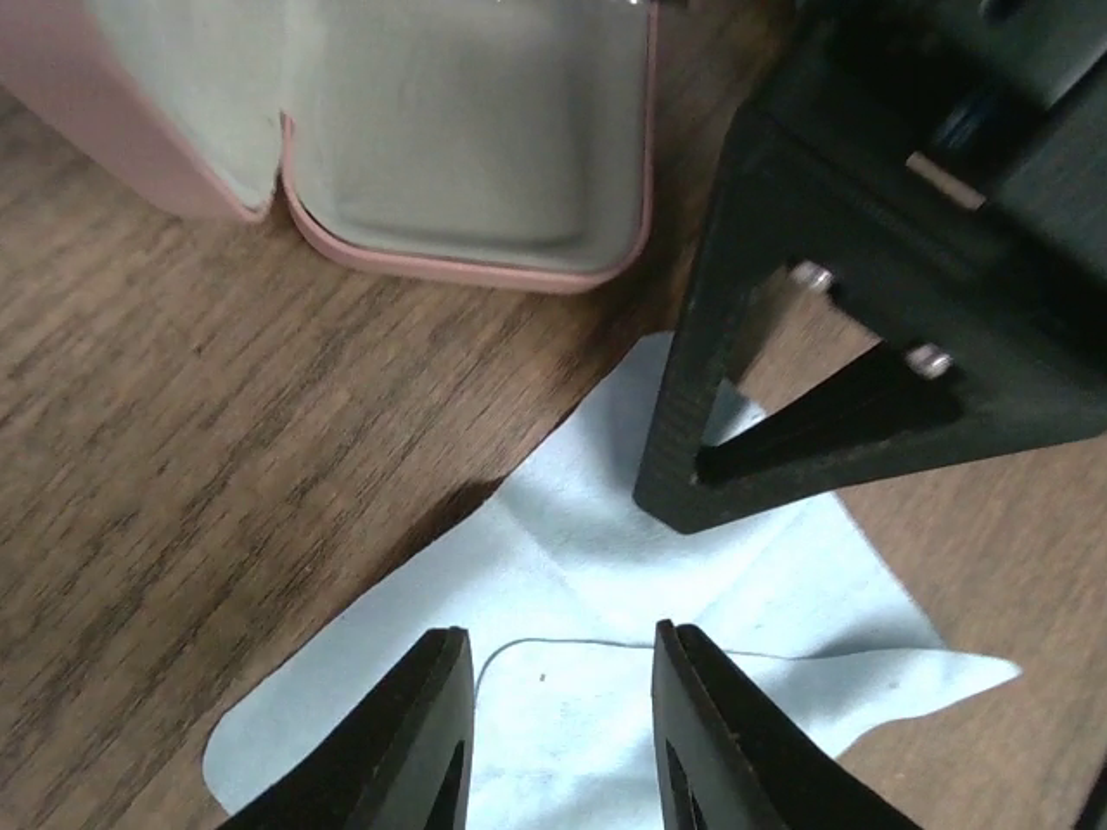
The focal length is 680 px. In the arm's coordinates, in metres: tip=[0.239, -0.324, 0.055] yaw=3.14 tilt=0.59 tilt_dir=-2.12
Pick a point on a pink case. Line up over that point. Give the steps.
Pink case: at (447, 139)
Spot straight below the gripper: (491, 605)
Gap right in the picture ≈ -0.010 m
Gap up in the picture ≈ 0.094 m
Picture right, in the arm's axes = (cos(yaw), sin(yaw)) = (cos(3.14), sin(3.14)) = (-1.000, 0.002)
Picture up, in the arm's axes = (-sin(yaw), cos(yaw)) = (-0.002, -1.000)
Move = gap right × picture right + gap up × picture up = -0.010 × (-1.000, 0.002) + 0.094 × (-0.002, -1.000) = (0.010, -0.094) m
New position = tip + move = (0.239, -0.324) + (0.010, -0.094) = (0.249, -0.418) m
Distance to move = √(0.010² + (-0.094)²) = 0.095 m
Lined up already (within 0.02 m)? 0.095 ≥ 0.02, so no
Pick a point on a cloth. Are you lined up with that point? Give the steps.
Cloth: at (559, 578)
Spot straight below the gripper: (491, 605)
Gap right in the picture ≈ 0.014 m
Gap up in the picture ≈ 0.005 m
Picture right, in the arm's axes = (cos(yaw), sin(yaw)) = (cos(3.14), sin(3.14)) = (-1.000, 0.002)
Picture up, in the arm's axes = (-sin(yaw), cos(yaw)) = (-0.002, -1.000)
Move = gap right × picture right + gap up × picture up = 0.014 × (-1.000, 0.002) + 0.005 × (-0.002, -1.000) = (-0.014, -0.005) m
New position = tip + move = (0.239, -0.324) + (-0.014, -0.005) = (0.225, -0.329) m
Distance to move = √((-0.014)² + (-0.005)²) = 0.015 m
Lined up (within 0.02 m)? 0.015 < 0.02, so yes
